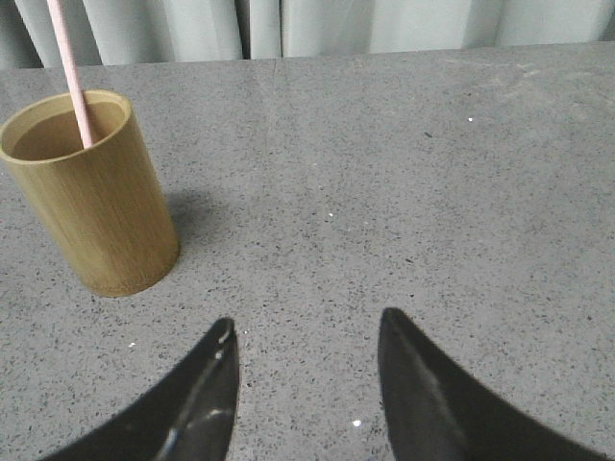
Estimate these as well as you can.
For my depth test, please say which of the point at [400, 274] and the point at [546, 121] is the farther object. the point at [546, 121]
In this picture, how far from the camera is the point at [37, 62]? approximately 668 mm
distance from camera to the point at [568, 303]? approximately 333 mm
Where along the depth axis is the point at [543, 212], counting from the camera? approximately 398 mm
